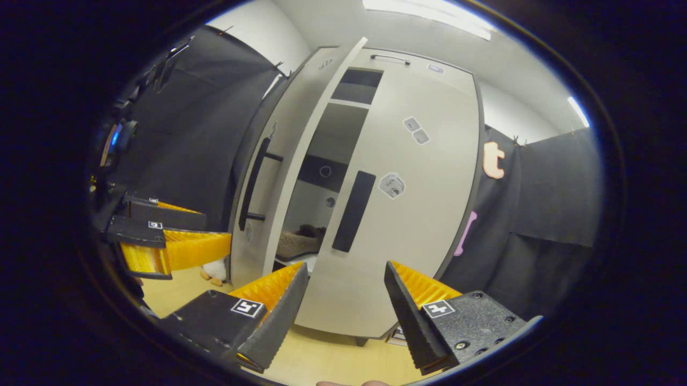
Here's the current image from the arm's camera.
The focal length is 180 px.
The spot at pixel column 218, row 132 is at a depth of 648 mm.
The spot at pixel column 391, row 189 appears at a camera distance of 285 mm.
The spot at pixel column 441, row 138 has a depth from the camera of 274 mm.
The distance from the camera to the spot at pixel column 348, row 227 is 290 mm.
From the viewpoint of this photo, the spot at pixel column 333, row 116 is 430 mm away.
